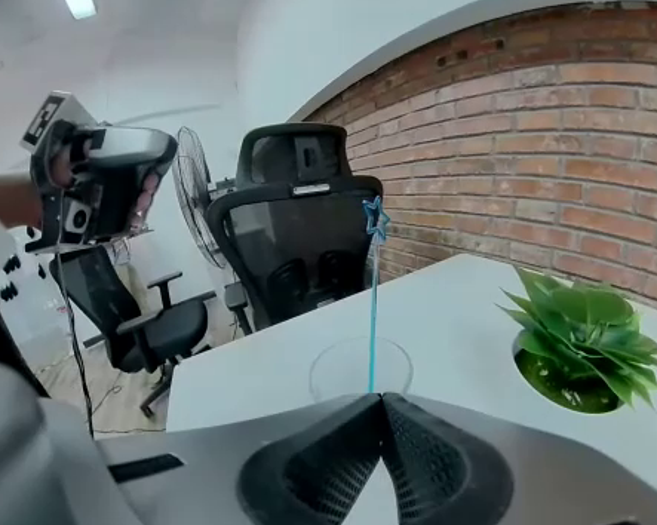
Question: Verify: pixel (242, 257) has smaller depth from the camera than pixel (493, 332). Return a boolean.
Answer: false

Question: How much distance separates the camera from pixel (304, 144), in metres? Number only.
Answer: 0.545

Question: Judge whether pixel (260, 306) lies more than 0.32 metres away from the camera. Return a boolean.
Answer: true

